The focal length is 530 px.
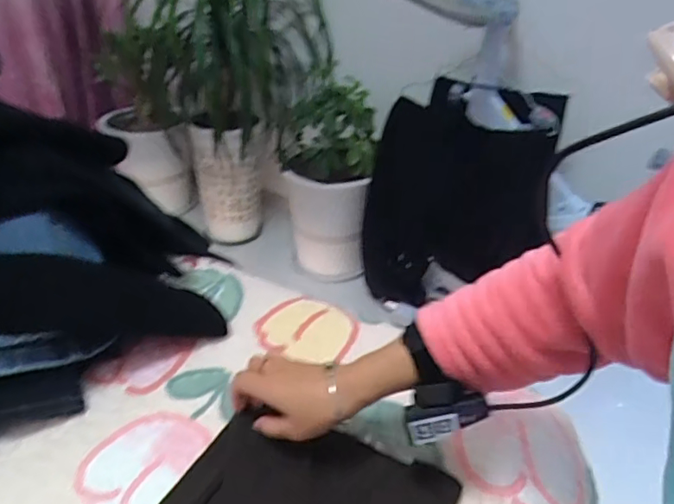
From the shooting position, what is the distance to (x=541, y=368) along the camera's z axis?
1.392 feet

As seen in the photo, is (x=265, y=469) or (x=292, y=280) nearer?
(x=265, y=469)

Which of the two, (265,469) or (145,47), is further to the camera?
(145,47)

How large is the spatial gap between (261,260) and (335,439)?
1.39 metres

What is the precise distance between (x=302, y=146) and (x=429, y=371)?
109.3 cm

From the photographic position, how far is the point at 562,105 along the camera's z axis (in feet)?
4.53

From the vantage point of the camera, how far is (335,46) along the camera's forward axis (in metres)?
1.61

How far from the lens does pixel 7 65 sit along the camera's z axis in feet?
5.47

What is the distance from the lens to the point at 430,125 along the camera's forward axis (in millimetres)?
1286

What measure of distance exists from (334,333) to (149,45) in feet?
3.96

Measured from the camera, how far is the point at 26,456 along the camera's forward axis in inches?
19.86

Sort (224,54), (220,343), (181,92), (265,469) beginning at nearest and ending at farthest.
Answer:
(265,469) → (220,343) → (224,54) → (181,92)

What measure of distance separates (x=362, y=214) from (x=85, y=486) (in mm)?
1141

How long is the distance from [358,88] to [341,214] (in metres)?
0.35

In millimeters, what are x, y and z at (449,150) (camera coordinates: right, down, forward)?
(276, -248, 1308)

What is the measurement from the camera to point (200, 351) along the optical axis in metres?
0.61

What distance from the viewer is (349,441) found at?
20.34 inches

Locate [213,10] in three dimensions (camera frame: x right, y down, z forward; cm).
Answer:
(-33.5, -65.7, 145.4)

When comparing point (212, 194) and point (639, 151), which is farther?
point (212, 194)

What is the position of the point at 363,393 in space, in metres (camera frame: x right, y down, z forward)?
(0.022, 0.120, 0.450)

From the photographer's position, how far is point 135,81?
1.62 metres

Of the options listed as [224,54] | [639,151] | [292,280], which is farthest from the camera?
[292,280]

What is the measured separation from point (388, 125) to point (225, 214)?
0.67 m
